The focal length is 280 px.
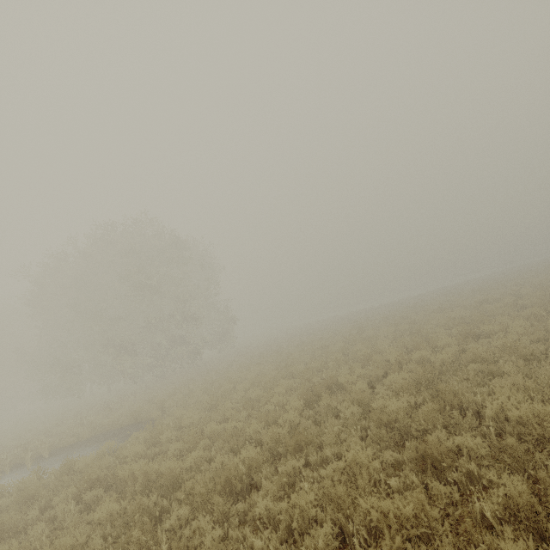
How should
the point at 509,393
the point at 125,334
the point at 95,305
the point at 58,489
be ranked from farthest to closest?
the point at 95,305 > the point at 125,334 > the point at 58,489 > the point at 509,393

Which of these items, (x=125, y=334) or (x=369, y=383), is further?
(x=125, y=334)

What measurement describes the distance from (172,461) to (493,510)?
6.80 meters

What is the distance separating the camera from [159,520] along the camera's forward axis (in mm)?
5395

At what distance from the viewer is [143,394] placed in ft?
66.1

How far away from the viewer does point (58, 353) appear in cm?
2764

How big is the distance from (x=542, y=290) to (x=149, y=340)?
105ft

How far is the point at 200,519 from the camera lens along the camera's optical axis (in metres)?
4.50

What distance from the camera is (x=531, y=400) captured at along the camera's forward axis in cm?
493

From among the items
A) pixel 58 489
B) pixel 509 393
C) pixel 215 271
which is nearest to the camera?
pixel 509 393

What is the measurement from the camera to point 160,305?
87.4ft

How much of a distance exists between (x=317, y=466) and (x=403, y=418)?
2.06 metres

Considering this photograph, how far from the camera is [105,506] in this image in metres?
5.37

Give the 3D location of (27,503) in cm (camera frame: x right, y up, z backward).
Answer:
(-645, -596, -718)

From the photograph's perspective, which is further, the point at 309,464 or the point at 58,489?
the point at 58,489

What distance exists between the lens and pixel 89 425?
50.8 feet

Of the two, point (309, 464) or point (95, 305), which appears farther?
point (95, 305)

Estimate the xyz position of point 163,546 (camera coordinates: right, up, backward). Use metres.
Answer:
(-1.67, -4.08, -4.14)

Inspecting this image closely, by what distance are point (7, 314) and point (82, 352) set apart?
81.1 ft
